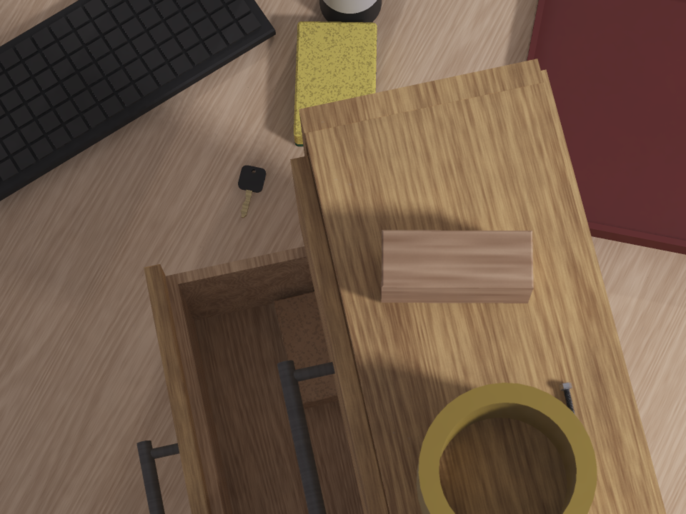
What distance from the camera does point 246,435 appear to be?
1312 mm

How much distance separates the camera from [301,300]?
1.315m

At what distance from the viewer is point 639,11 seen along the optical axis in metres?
1.597

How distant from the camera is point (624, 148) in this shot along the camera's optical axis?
1561mm

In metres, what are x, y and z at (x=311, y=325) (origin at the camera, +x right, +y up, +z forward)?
(-0.025, -0.053, 1.309)

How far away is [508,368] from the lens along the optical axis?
3.247 ft

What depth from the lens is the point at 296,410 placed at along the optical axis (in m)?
1.071

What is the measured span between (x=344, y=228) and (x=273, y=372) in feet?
1.093

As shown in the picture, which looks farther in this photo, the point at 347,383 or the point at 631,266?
the point at 631,266

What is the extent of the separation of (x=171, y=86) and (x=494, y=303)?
653 mm

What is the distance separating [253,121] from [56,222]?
8.14 inches

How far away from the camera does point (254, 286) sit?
127.8 cm

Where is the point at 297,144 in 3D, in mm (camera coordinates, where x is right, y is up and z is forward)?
(-42, 105, 1565)

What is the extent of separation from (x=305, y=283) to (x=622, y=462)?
1.285ft

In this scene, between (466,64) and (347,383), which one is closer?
(347,383)

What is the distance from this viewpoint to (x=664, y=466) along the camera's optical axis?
1.483 meters
